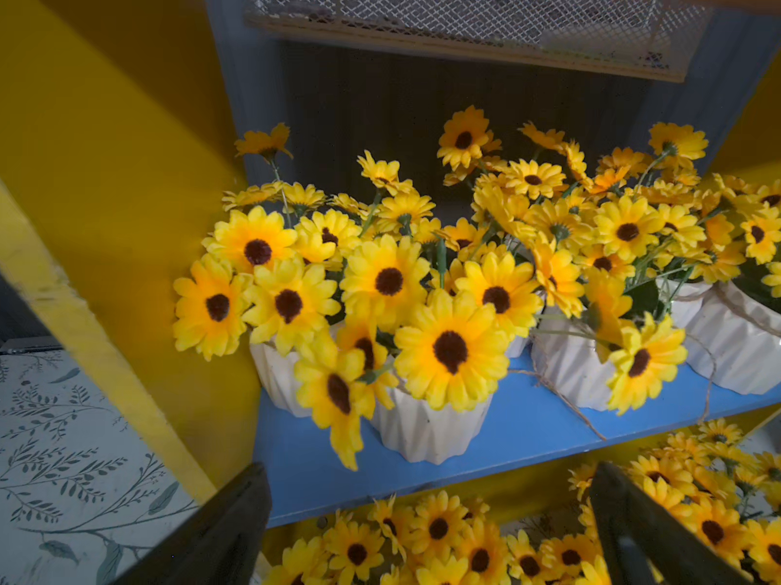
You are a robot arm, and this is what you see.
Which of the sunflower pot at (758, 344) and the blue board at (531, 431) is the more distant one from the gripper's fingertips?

sunflower pot

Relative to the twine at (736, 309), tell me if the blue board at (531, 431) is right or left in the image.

left

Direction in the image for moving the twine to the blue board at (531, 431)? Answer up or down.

down

